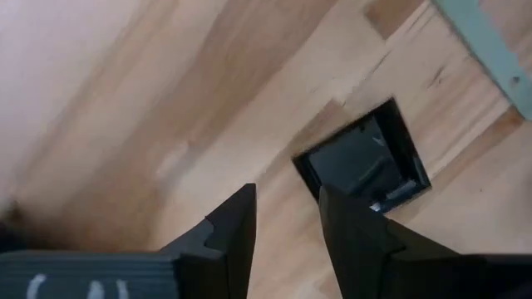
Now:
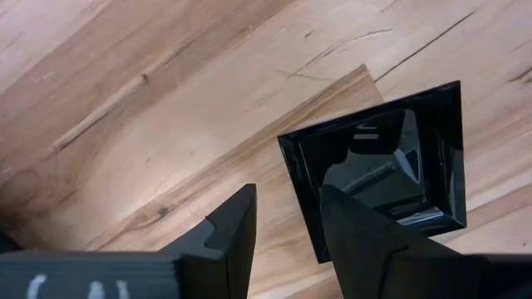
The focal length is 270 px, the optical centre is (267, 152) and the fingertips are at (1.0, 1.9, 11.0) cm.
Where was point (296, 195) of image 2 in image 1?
[313, 197]
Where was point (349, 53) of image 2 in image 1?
[321, 94]
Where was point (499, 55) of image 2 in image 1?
[414, 73]
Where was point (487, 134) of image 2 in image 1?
[424, 123]
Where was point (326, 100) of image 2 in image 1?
[314, 127]
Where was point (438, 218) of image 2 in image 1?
[414, 187]
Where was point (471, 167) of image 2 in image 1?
[422, 147]
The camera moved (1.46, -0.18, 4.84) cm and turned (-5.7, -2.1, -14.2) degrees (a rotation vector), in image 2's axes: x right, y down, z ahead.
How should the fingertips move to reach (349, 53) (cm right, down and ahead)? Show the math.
Match in image 1: (321, 94)
Lens distortion: small
Without the rotation = (321, 94) rotated by (5.7, 2.1, 14.2) degrees = (349, 82)
Disparity in y = 82 - 53 = 29 px
Pixels from centre = 82 - 152 = -70 px
Depth = (focal length * move down - pixels from centre * move ahead) / disparity = (270 * (-0.18) - (-70) * 4.84) / 29 = (-48.6 - (-338.8)) / 29 = 290.2 / 29 = 10.0 cm
Right of the camera = (x - centre x) * depth / focal length = (349 - 267) * 10.0 / 270 = 3.0 cm
Down from the camera = (y - centre y) * depth / focal length = (53 - 152) * 10.0 / 270 = -3.7 cm
From the fingertips = (right, down, depth) - fingertips = (3.0, -3.7, 10.0) - (1.0, 1.9, 11.0) = (2.0, -5.6, -1.0) cm
Between the fingers? no
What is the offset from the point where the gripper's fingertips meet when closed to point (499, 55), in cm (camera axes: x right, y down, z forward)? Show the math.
Match in image 1: (414, 73)
Lens distortion: small
Without the rotation = (414, 73) rotated by (5.7, 2.1, 14.2) degrees = (451, 83)
Disparity in x = 451 - 499 = -48 px
Pixels from centre = 451 - 267 = 184 px
Depth = (focal length * move right - pixels from centre * move ahead) / disparity = (270 * 1.46 - 184 * 4.84) / (-48) = (394.2 - 890.56) / (-48) = -496.36 / (-48) = 10.3 cm
Right of the camera: about 9.0 cm
Down from the camera: about -3.8 cm
From the fingertips = (right, down, depth) - fingertips = (9.0, -3.8, 10.3) - (1.0, 1.9, 11.0) = (8.0, -5.7, -0.7) cm
Between the fingers? no
